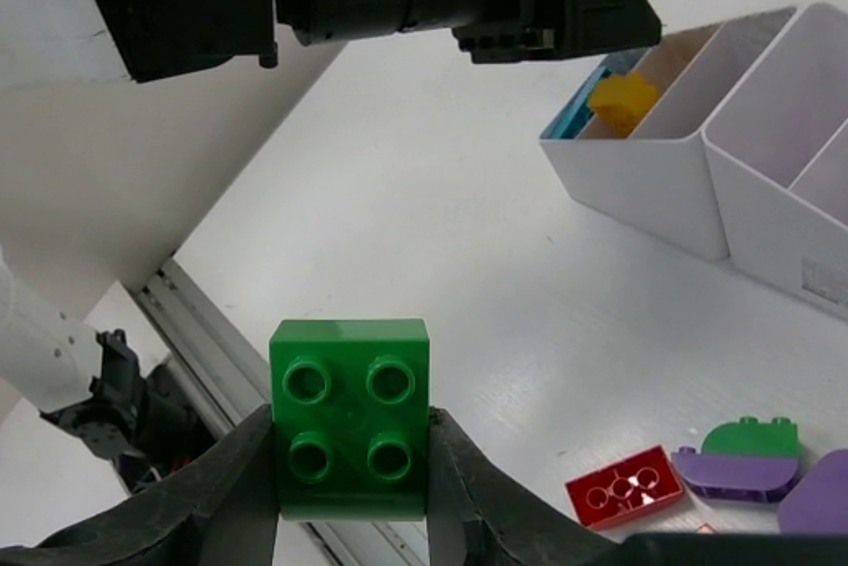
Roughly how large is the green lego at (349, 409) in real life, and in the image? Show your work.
Actual size ≈ 4.1 cm
Endpoints: (349, 322), (349, 519)
Apparent size = 519 - 322 = 197 px
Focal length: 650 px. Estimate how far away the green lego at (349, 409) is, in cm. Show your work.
Distance = focal length * actual size / apparent size = 650 * 4.1 / 197 = 13.5 cm
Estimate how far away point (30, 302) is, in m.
0.468
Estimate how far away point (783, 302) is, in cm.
40.4
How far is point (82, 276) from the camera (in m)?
0.815
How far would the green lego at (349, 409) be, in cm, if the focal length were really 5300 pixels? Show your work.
Distance = focal length * actual size / apparent size = 5300 * 4.1 / 197 = 110.3 cm
